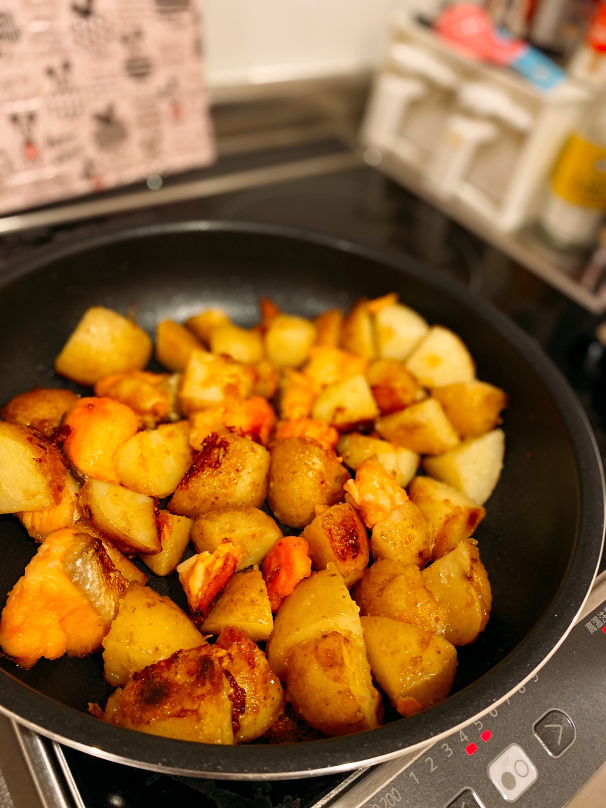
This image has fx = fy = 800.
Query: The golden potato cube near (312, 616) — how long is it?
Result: I'd put the golden potato cube near (312, 616) at 4.9 centimetres.
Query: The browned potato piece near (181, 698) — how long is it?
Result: I'd put the browned potato piece near (181, 698) at 4.5 centimetres.
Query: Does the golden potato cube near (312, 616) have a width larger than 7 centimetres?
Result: no
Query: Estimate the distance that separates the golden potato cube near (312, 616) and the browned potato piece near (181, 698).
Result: My estimate is 5.3 centimetres.
